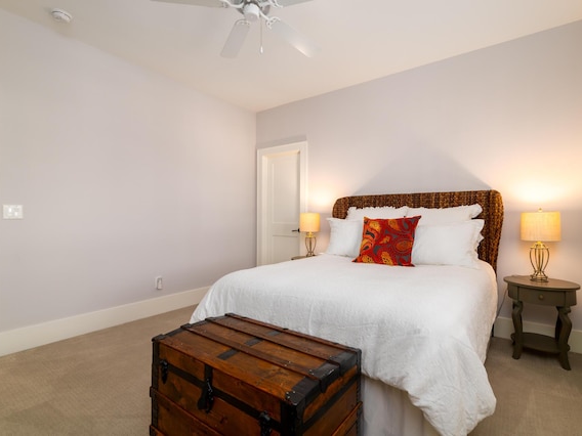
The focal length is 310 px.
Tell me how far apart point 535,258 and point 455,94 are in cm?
167

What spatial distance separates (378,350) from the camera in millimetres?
1319

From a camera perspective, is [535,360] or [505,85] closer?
[535,360]

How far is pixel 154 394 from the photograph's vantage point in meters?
1.48

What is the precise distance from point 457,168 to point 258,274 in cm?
222

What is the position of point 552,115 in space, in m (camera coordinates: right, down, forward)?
(2.18, -0.86, 2.44)

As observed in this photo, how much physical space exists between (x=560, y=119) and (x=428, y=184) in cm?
114

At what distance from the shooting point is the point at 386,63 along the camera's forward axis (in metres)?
3.07

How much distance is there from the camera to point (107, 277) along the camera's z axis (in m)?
3.04

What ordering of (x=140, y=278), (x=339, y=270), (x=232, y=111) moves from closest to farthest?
(x=339, y=270) → (x=140, y=278) → (x=232, y=111)

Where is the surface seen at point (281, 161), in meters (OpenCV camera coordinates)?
(-0.13, -0.81, 4.39)

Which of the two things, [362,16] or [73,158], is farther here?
[73,158]

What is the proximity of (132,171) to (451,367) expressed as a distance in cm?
323

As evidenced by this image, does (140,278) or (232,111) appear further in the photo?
(232,111)

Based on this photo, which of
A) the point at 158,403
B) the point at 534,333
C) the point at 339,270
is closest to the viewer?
the point at 158,403

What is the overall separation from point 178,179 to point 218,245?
3.24 ft

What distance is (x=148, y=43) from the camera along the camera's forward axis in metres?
2.84

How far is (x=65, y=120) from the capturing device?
277 centimetres

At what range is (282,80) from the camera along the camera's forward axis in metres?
3.50

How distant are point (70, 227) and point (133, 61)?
1.75 m

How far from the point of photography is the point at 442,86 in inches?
118

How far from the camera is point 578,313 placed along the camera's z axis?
7.73ft

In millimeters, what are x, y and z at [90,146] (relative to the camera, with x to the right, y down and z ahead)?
(-1845, -658, 2927)
